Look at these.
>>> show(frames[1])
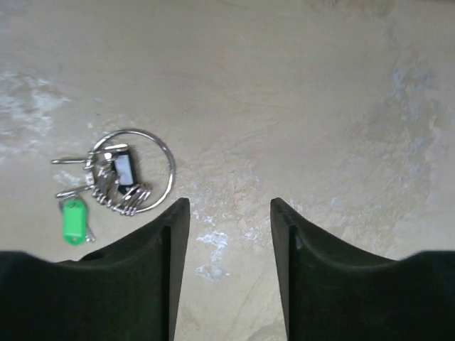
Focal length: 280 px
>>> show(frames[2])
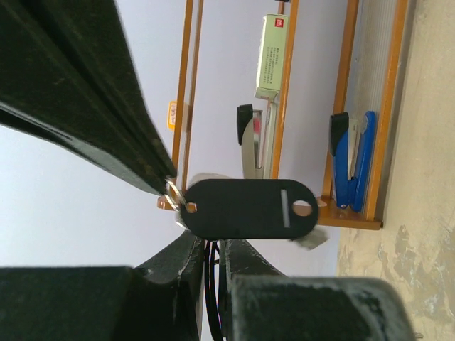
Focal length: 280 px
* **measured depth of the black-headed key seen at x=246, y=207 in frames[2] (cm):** 9.4
